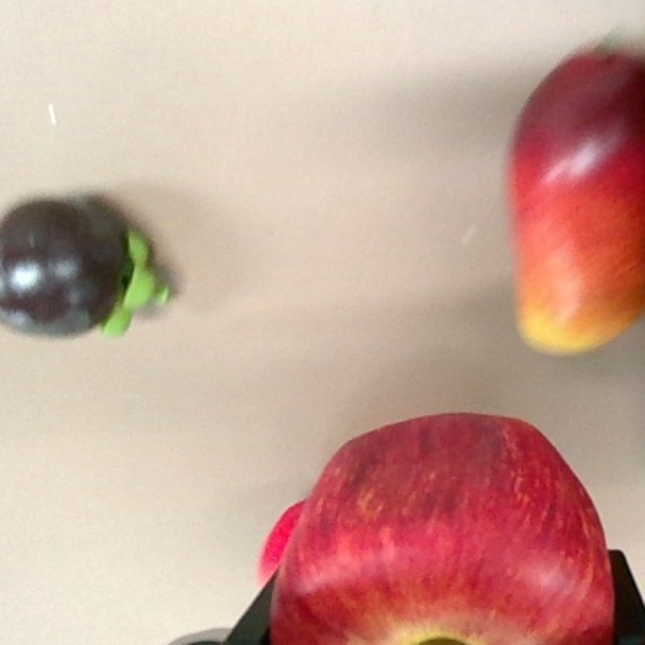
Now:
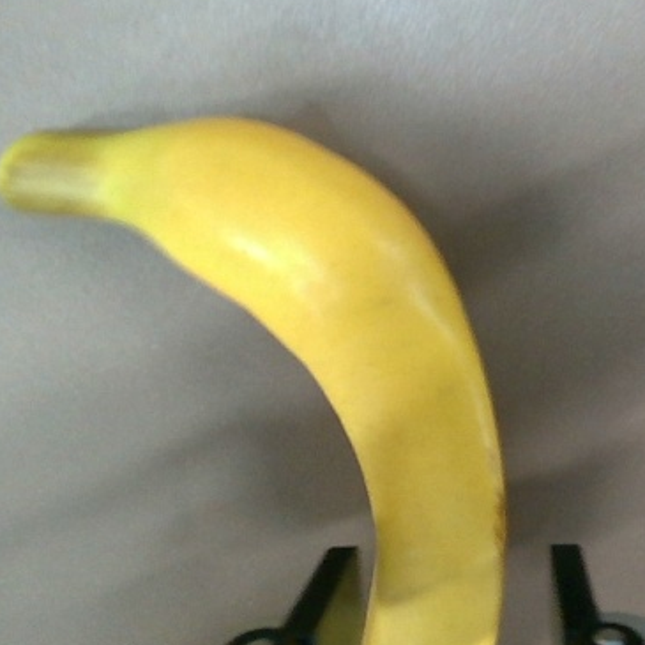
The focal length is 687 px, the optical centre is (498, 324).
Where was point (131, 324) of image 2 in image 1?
out of view
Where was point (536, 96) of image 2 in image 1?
out of view
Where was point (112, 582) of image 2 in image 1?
[101, 53]
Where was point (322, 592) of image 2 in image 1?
on the gripper
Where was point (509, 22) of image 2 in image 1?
out of view
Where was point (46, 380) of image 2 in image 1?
out of view
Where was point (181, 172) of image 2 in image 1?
out of view
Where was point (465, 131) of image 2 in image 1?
out of view
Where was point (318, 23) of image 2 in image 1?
out of view
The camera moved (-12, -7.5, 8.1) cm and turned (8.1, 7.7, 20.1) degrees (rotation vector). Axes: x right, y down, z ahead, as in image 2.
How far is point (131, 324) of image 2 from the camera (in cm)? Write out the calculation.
Same point in image 1: out of view, so can't triangulate
Estimated depth ≈ 16.5 cm
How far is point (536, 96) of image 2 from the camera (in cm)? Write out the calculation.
Same point in image 1: out of view, so can't triangulate
Estimated depth ≈ 16.2 cm
